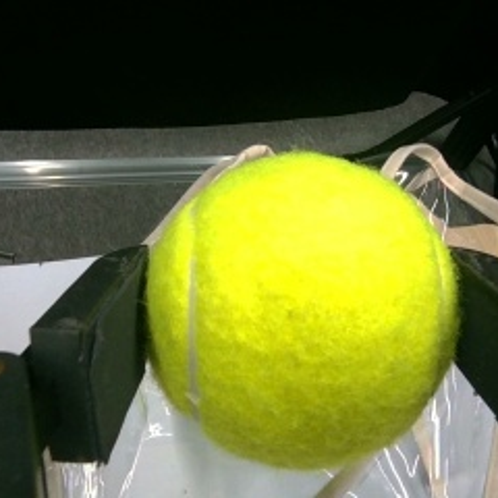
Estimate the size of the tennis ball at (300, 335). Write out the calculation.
True size: about 5.9 cm
Edge pixels: (300, 152), (300, 467)
Apparent size = 467 - 152 = 315 px
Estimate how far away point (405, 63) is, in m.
1.35
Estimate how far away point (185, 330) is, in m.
0.08
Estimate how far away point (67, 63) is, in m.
1.04
